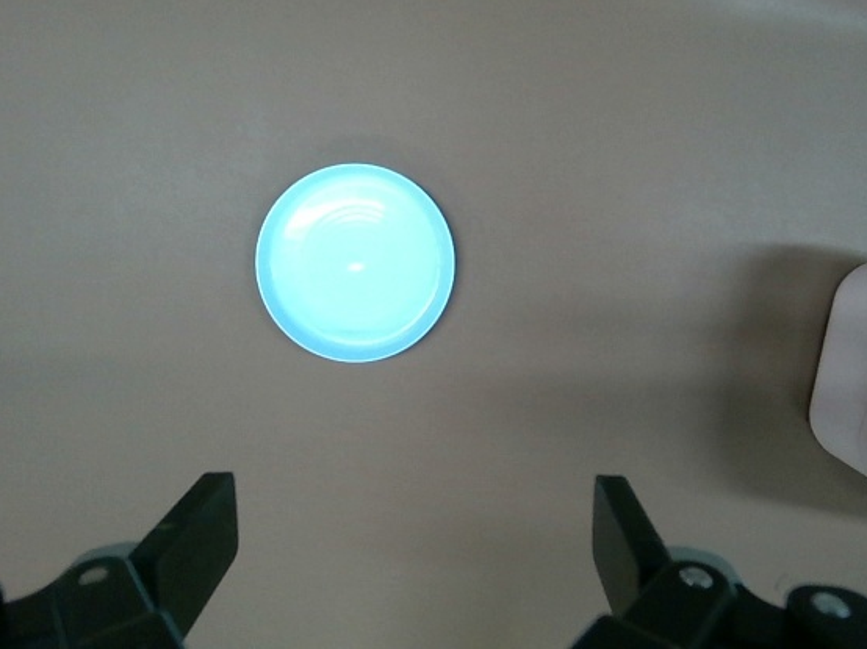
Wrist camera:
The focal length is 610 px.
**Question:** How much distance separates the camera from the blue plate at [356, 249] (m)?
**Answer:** 0.578 metres

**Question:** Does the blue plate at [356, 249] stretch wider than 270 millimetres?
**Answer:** no

